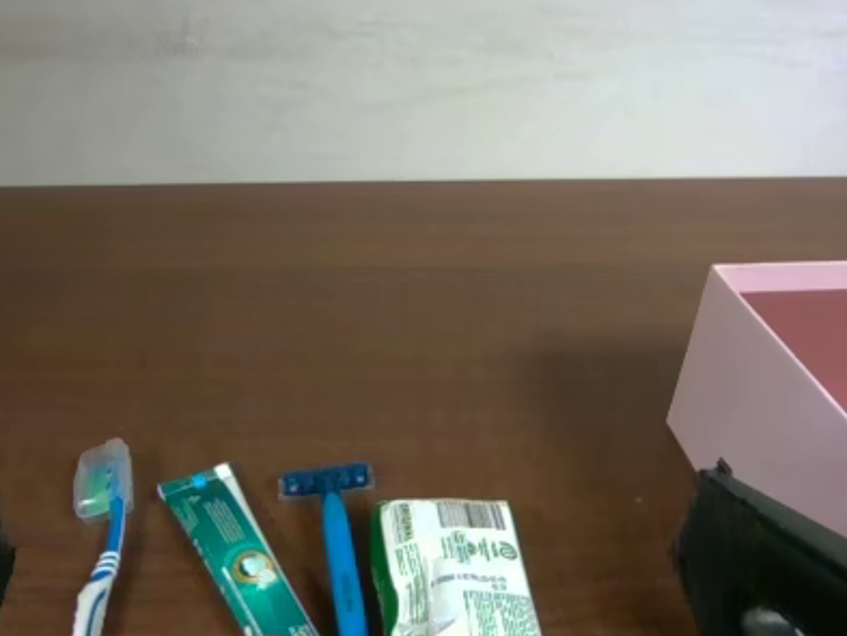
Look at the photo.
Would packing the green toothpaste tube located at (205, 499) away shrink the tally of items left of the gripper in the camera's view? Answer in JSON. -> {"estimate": "yes"}
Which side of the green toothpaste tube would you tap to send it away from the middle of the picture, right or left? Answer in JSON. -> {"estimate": "right"}
